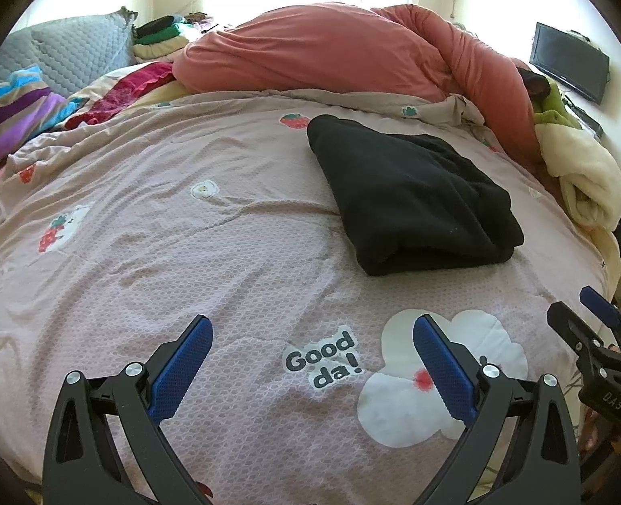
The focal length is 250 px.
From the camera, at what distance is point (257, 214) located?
0.23m

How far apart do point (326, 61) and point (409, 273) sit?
0.49 metres

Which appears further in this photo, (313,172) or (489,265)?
(313,172)

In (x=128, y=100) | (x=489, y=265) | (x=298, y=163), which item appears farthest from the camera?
(x=128, y=100)

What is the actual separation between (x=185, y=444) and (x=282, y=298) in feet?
0.38

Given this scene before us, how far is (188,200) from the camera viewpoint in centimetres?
23.7

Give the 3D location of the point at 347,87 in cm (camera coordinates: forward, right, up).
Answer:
(46.4, 8.2, 36.9)

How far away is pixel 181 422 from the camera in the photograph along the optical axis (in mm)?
98

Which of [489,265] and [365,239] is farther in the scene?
[489,265]

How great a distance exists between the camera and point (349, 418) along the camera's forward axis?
116 millimetres

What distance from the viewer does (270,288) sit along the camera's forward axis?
0.570 ft

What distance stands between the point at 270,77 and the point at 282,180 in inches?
14.48

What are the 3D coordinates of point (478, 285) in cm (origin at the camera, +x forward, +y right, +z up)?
(18.7, 15.2, -3.0)

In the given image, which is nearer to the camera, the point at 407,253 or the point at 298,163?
the point at 407,253

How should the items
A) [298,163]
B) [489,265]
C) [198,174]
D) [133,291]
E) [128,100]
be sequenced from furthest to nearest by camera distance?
[128,100]
[298,163]
[198,174]
[489,265]
[133,291]

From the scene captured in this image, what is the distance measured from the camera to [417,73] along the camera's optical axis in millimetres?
450

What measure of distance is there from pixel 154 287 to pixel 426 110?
0.60m

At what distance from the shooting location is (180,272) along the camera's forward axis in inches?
6.82

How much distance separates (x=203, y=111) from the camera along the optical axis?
38.9cm

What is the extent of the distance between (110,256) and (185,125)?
0.31 meters

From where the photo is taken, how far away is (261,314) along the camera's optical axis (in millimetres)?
157

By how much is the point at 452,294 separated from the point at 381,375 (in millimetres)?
97

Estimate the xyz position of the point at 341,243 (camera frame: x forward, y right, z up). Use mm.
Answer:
(213, 27, 8)
